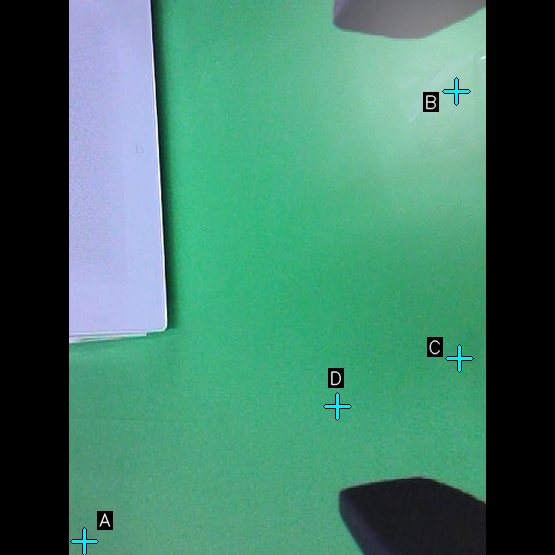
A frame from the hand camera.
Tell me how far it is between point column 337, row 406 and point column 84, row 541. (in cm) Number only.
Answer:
38.7
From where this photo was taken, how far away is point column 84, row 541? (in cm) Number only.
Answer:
77.4
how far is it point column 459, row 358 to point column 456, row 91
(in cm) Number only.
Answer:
19.1
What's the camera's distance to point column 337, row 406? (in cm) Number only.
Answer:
56.1
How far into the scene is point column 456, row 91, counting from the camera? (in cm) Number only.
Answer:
50.1
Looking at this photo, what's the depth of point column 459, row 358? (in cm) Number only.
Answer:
49.4
